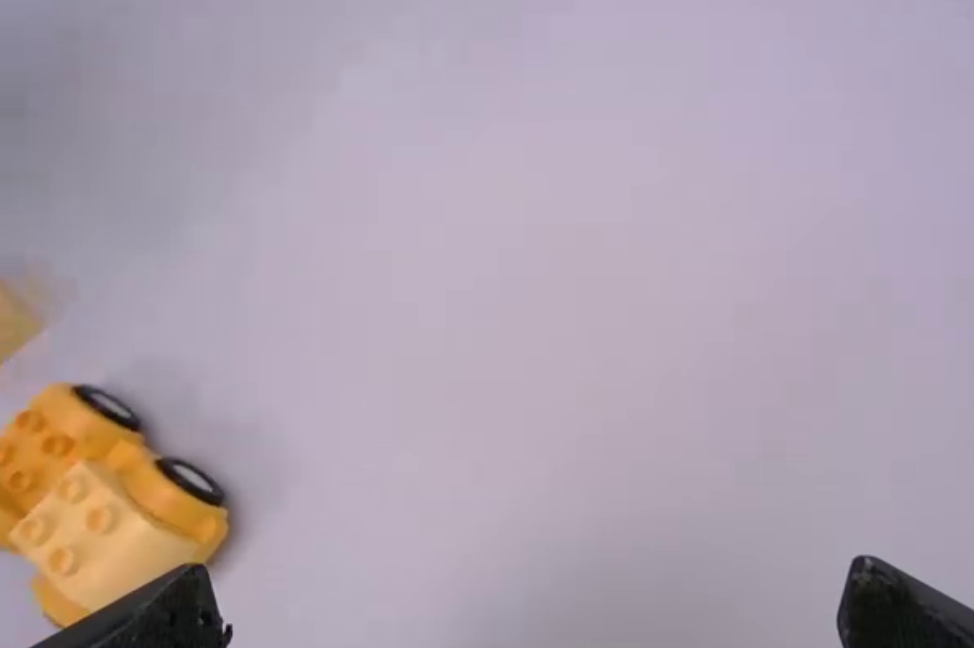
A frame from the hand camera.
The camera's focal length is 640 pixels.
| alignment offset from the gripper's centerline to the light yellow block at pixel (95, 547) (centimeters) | left by 13.9 / down by 7.0 |
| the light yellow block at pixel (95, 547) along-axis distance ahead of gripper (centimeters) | 8.7 |
